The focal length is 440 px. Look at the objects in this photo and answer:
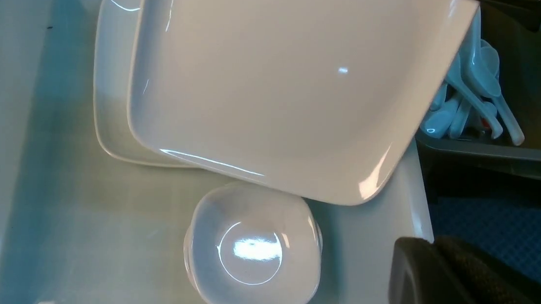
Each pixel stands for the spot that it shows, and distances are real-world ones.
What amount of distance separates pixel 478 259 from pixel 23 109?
0.48 meters

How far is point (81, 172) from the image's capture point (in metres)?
0.46

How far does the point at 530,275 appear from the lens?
1.696ft

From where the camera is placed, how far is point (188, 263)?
400 mm

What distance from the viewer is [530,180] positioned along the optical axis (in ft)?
1.89

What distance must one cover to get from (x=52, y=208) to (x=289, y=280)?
0.814 ft

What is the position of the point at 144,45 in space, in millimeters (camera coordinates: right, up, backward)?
(-103, 87, -360)

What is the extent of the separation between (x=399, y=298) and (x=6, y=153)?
0.43 meters

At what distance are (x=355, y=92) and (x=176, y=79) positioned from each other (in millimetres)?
149

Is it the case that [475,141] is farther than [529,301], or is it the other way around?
[475,141]

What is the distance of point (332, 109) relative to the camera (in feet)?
1.21

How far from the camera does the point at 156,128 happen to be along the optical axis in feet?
1.23

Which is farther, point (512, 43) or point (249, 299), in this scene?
point (512, 43)

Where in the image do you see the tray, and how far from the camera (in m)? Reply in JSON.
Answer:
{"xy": [497, 154], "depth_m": 0.471}

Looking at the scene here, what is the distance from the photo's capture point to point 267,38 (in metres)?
0.36

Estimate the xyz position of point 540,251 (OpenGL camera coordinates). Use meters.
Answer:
(0.320, -0.118, -0.533)

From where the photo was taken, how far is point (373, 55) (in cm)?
35.1

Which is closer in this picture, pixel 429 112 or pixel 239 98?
pixel 239 98
